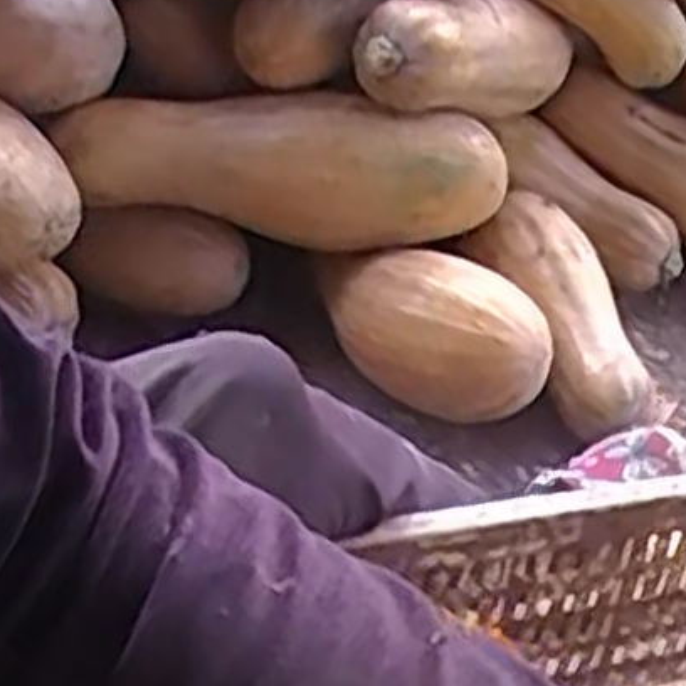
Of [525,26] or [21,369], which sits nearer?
[21,369]

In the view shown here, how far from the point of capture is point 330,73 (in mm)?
1087

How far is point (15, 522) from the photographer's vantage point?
0.318 meters

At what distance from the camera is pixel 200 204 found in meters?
1.128

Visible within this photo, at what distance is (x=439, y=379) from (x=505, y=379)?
56mm

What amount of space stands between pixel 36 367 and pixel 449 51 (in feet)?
2.523

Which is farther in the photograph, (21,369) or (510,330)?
(510,330)

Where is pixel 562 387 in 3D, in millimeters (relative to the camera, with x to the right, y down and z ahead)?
(188, 38, 1098)

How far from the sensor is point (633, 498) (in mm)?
760

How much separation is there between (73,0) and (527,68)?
1.298 ft

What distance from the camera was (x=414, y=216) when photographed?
108.4cm

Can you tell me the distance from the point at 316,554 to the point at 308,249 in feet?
2.589

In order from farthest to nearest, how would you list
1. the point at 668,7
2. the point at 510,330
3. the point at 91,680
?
the point at 668,7 → the point at 510,330 → the point at 91,680

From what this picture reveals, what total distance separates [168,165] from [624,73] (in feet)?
1.501

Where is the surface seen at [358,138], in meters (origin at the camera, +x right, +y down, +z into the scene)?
(0.014, -0.173, 1.078)

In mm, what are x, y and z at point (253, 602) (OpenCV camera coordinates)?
(-23, 66, 336)

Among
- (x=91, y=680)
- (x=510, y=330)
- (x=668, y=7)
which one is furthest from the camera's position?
(x=668, y=7)

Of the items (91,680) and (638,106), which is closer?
(91,680)

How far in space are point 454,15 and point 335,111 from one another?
0.128 m

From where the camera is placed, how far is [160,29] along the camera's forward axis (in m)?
1.134

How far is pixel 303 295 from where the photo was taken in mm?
1143

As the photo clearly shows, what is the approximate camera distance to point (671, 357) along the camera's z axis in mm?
1218

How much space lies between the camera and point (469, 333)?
102.8cm
